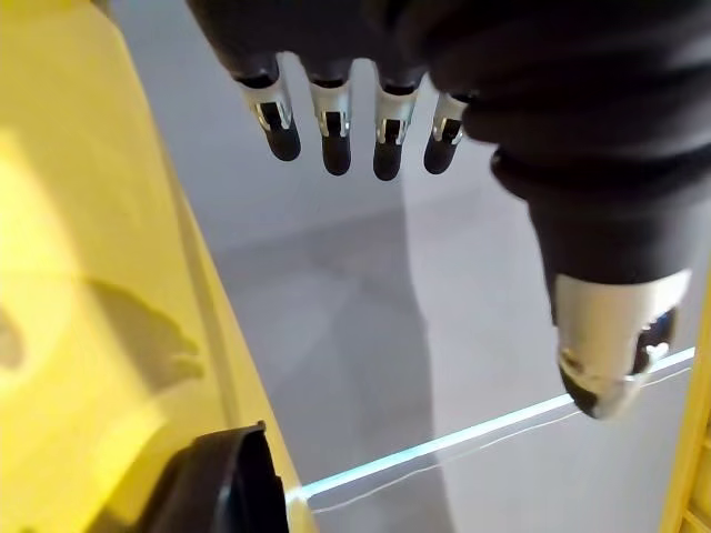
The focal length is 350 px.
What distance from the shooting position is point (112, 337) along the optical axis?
141 millimetres

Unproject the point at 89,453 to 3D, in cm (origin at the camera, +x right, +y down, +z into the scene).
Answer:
(-8.6, 5.3, 10.9)

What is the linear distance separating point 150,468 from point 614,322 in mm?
161

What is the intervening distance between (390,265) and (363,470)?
17.40 inches

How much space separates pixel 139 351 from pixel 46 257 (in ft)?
0.195

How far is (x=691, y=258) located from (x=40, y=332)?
0.524 feet

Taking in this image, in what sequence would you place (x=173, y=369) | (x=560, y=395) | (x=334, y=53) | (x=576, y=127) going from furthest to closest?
(x=560, y=395) → (x=173, y=369) → (x=334, y=53) → (x=576, y=127)

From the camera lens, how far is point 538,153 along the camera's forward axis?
59mm

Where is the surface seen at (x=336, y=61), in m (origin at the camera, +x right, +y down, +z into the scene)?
(-0.007, -0.055, 0.087)

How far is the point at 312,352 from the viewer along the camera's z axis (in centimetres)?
58.4

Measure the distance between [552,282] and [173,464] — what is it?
160mm

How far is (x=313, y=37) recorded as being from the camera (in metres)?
0.075

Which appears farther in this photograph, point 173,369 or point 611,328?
point 173,369

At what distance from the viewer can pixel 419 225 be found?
0.544 meters

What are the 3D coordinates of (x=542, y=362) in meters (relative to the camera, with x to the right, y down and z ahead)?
(0.361, 0.155, 0.704)

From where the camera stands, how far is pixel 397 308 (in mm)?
587

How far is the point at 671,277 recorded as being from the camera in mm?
61

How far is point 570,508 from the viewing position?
0.914m

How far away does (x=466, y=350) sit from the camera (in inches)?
25.61

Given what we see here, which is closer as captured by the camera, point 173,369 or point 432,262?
point 173,369

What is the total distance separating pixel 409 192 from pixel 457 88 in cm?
47.1

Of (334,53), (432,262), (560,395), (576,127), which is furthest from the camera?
(560,395)

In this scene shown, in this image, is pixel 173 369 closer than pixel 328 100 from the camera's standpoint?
No
